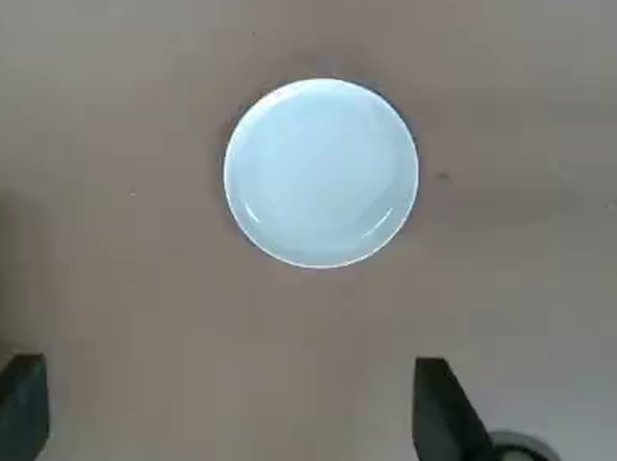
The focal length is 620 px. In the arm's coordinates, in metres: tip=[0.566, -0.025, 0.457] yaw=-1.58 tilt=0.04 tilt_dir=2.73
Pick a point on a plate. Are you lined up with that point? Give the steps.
Plate: at (319, 156)
Where the gripper would land: (273, 142)
Offset right in the picture ≈ 0.044 m
Offset up in the picture ≈ -0.013 m
Picture right, in the arm's axes = (cos(yaw), sin(yaw)) = (cos(-1.58), sin(-1.58)) = (-0.009, -1.000)
Picture up, in the arm's axes = (-sin(yaw), cos(yaw)) = (1.000, -0.009)
Move = offset right × picture right + offset up × picture up = 0.044 × (-0.009, -1.000) + (-0.013) × (1.000, -0.009) = (-0.013, -0.044) m
Goal = tip + move = (0.566, -0.025) + (-0.013, -0.044) = (0.553, -0.069) m
Length of the move = √((-0.013)² + (-0.044)²) = 0.046 m
Lined up (within 0.02 m)? 0.046 ≥ 0.02, so no
